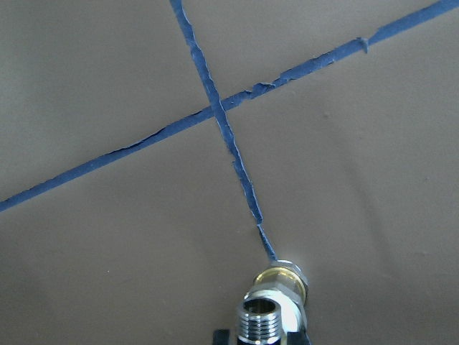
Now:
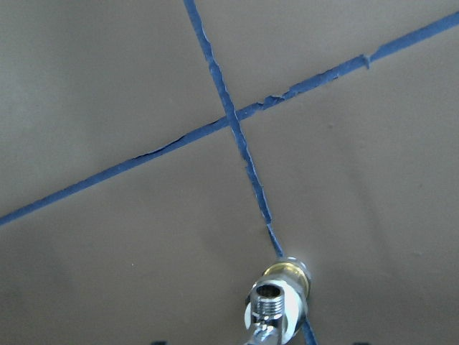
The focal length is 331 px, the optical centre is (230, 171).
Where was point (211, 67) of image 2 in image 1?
[193, 52]
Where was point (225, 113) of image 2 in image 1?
[209, 103]
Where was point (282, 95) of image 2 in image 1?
[272, 82]
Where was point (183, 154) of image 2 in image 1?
[164, 149]
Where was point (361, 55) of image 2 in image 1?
[359, 38]
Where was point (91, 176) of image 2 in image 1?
[60, 174]
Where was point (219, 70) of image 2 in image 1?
[201, 55]
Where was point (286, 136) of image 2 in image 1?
[277, 128]
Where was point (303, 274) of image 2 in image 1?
[298, 280]
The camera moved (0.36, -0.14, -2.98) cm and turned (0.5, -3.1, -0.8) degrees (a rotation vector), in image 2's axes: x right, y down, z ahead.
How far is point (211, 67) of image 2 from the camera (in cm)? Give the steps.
In image 1: (193, 52)
Lens distortion: small
Corrected for the turn = (193, 52) rotated by (-0.5, 3.1, 0.8) degrees = (213, 55)
Shift in y = 55 − 67 = -12 px
Pixels from centre = 55 − 171 = -116 px
Depth = (focal length × move down − pixels from centre × move ahead) ÷ shift = (331 × (-0.14) − (-116) × (-2.98)) ÷ (-12) = (-46.34 − 345.68) ÷ (-12) = -392.02 ÷ (-12) = 32.7 cm
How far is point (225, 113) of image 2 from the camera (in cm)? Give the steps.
In image 1: (209, 103)
Lens distortion: small
Corrected for the turn = (209, 103) rotated by (-0.5, 3.1, 0.8) degrees = (228, 106)
Shift in y = 106 − 113 = -7 px, too small to triangulate
Depth by eye ≈ 32.0 cm
